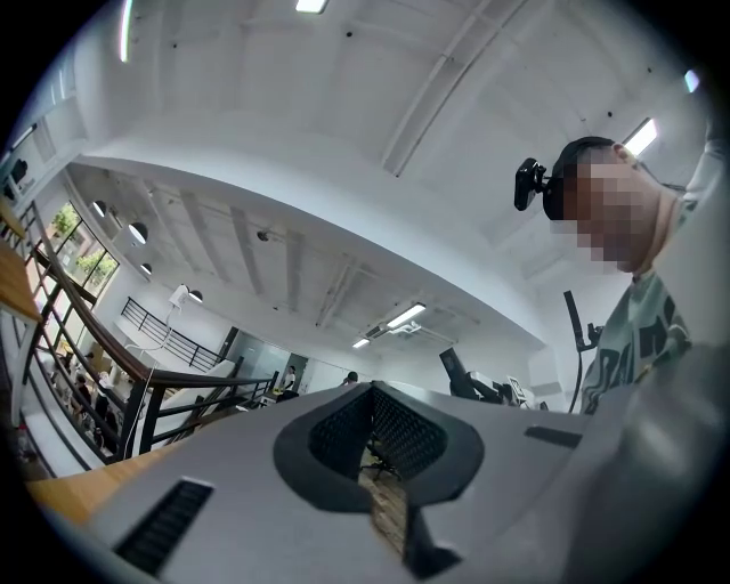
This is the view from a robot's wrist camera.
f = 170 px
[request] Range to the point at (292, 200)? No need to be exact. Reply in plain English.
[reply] 1.0 meters.
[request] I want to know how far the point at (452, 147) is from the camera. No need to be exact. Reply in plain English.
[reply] It's roughly 1.4 meters from the lens.
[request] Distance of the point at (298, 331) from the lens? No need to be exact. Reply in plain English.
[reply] It's 6.1 meters away.
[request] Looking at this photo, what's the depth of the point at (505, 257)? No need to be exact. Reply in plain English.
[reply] It's about 2.0 meters away.
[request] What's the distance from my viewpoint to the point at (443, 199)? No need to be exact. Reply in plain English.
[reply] The depth is 1.9 meters.
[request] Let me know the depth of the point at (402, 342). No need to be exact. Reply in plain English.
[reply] I'd say 5.4 meters.
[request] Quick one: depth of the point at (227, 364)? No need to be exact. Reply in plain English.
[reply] Somewhere near 4.1 meters.
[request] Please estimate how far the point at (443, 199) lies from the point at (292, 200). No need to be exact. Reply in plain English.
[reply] Just about 1.8 meters.
